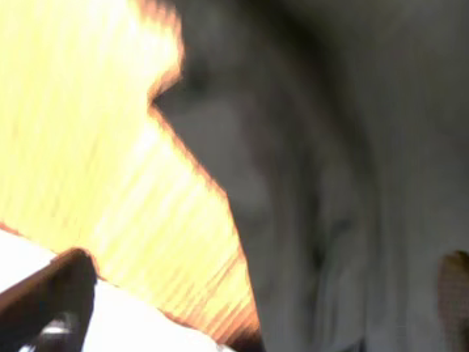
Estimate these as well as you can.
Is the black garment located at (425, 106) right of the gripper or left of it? right
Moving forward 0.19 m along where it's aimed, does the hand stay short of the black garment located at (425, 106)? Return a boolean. False
